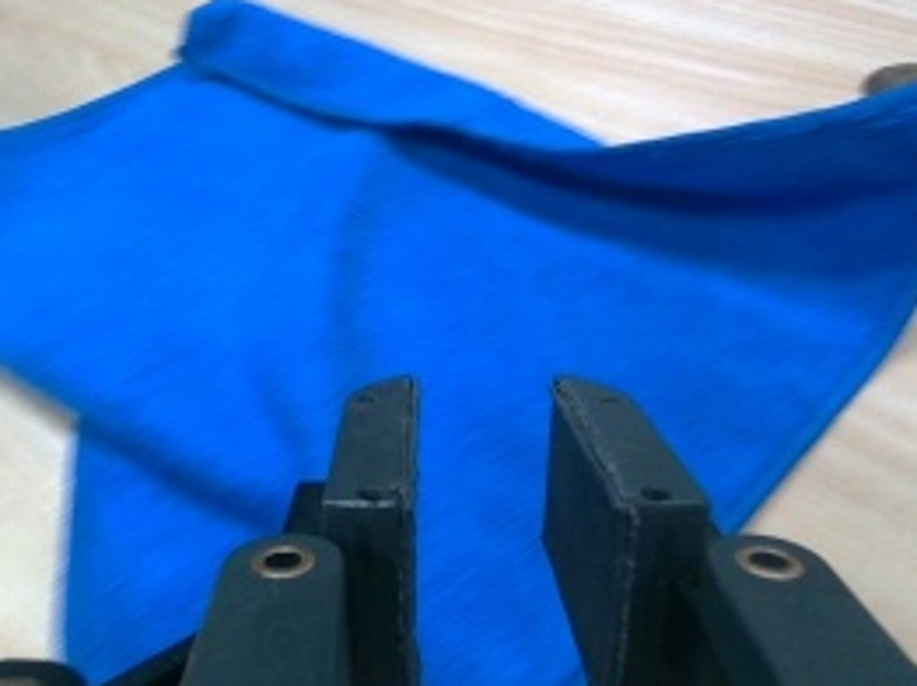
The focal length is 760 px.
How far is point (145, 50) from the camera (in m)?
0.354
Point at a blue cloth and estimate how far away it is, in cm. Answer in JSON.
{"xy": [302, 225], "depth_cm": 25.3}
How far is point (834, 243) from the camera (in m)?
0.214
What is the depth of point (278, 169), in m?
0.277
